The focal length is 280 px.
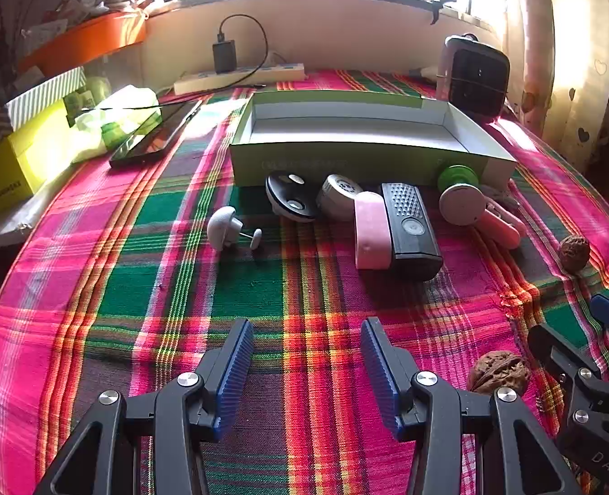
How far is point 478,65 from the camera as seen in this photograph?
281 millimetres

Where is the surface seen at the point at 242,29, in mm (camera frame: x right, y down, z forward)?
(-136, -477, 462)

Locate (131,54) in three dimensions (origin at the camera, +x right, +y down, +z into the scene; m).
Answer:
(-0.365, -0.411, 0.399)

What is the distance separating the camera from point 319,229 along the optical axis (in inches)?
6.79

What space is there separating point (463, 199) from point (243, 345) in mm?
158

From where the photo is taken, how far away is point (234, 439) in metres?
0.090

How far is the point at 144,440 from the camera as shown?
0.084m

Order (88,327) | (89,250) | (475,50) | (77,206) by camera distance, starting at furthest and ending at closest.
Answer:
(475,50) > (77,206) > (89,250) > (88,327)

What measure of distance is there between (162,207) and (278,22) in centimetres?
53.4

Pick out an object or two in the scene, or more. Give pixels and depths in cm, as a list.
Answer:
- black remote [410, 229]: 14.1 cm
- green box [366, 142]: 18.0 cm
- phone [154, 135]: 29.2 cm

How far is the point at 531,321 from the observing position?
120 millimetres

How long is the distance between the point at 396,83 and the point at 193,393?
0.599 meters

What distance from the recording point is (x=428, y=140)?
27.1cm

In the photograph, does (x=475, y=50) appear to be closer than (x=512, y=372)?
No

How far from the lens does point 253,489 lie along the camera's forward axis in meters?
0.075

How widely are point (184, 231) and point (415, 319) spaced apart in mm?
150

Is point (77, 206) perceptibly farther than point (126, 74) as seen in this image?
No

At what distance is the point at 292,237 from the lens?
167 mm
